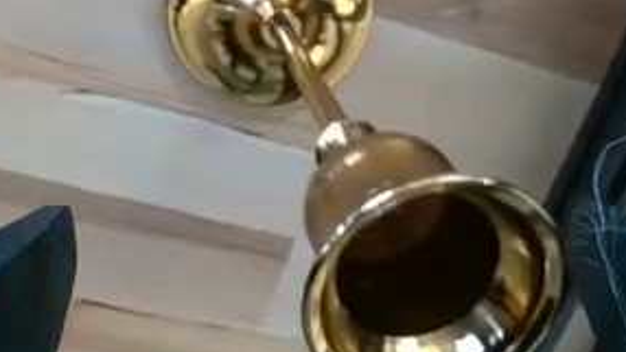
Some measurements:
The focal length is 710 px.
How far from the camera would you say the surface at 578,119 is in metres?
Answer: It's 0.259 meters away.
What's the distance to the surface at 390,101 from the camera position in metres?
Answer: Roughly 0.245 meters.
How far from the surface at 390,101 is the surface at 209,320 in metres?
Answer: Roughly 0.108 meters in a straight line.
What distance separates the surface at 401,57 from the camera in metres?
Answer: 0.238 meters, roughly.
